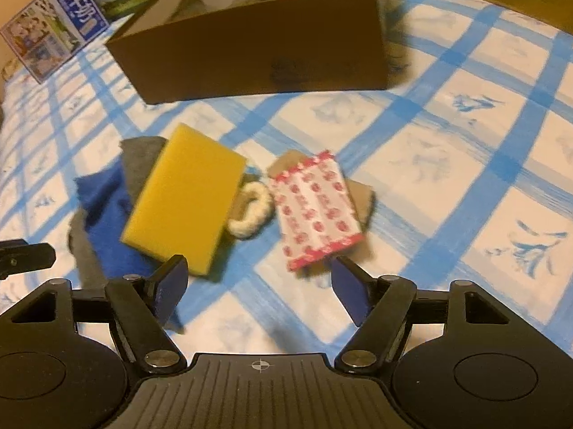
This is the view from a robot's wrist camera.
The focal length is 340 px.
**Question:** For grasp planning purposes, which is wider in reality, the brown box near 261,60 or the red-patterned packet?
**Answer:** The brown box

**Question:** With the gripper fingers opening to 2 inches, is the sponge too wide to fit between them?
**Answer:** Yes

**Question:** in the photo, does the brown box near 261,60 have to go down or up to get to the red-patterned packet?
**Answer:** Down

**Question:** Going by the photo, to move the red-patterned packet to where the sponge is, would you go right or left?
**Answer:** Left

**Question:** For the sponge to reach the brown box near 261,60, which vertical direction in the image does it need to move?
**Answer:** Up

